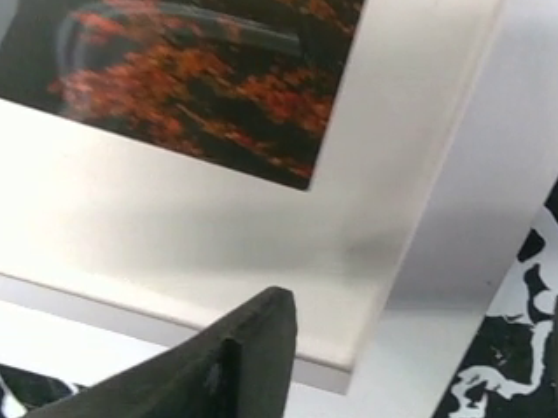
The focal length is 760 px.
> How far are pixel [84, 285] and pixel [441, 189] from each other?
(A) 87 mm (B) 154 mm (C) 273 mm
(A) 87 mm
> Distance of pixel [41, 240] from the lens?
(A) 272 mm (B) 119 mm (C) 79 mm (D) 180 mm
(D) 180 mm
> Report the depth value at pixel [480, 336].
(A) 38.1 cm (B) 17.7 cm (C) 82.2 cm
(B) 17.7 cm
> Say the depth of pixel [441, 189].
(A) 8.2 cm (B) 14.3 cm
(B) 14.3 cm
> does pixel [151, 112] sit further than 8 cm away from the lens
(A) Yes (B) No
(A) Yes
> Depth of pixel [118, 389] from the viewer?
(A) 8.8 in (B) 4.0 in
(B) 4.0 in
